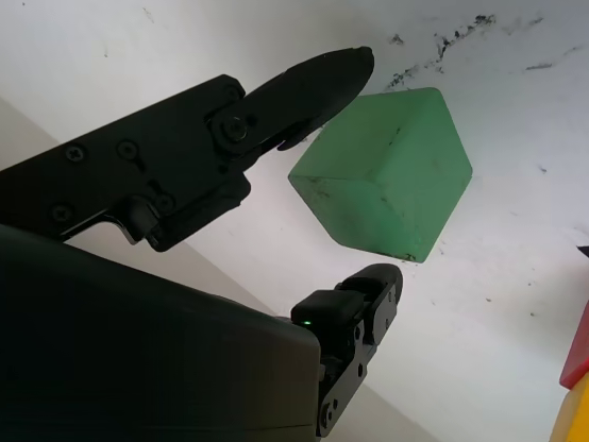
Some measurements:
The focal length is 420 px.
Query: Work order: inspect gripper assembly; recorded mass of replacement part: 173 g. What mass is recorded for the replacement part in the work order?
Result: 173 g
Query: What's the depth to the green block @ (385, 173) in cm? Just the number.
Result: 14.2
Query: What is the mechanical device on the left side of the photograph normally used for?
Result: It is normally used for grasping and holding objects.
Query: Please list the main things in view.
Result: Black gripper, green block, red object, yellow object, white surface
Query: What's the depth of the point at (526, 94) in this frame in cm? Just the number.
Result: 13.7
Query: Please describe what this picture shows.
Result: A black two-fingered gripper is positioned around a green block on a scuffed white surface, with red and yellow objects partly visible at the right edge.
